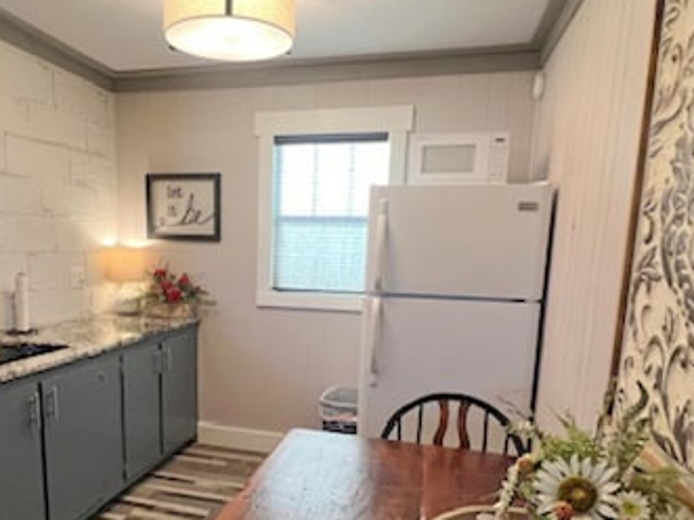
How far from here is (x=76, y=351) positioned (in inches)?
92.6

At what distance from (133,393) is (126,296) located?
1036 millimetres

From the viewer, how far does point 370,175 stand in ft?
11.7

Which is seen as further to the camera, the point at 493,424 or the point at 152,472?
the point at 152,472

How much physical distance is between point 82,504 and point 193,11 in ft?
6.95

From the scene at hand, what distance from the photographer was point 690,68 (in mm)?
1227

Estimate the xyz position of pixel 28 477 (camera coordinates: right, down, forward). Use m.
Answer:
(-1.28, 0.87, 2.03)

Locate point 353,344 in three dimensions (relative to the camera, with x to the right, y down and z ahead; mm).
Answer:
(18, 549, 3532)

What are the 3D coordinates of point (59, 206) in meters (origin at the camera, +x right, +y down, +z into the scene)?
(-1.67, -0.30, 3.15)

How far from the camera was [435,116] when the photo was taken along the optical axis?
3.45 m

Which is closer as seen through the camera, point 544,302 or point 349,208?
point 544,302

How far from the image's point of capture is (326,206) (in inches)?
142

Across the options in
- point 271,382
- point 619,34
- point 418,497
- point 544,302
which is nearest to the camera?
point 418,497

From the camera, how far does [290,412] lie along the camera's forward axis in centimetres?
360

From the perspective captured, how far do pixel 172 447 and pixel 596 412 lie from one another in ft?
8.31

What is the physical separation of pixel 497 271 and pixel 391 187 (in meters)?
0.59

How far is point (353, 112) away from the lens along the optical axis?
3.51 m

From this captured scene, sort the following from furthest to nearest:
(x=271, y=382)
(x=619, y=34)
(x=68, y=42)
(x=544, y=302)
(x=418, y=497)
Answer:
1. (x=271, y=382)
2. (x=68, y=42)
3. (x=544, y=302)
4. (x=619, y=34)
5. (x=418, y=497)

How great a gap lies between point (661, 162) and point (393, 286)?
54.9 inches

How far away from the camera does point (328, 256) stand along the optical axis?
361 cm

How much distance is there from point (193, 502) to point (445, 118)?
2547 mm

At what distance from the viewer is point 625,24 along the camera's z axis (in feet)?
6.00

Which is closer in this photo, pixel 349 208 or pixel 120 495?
pixel 120 495
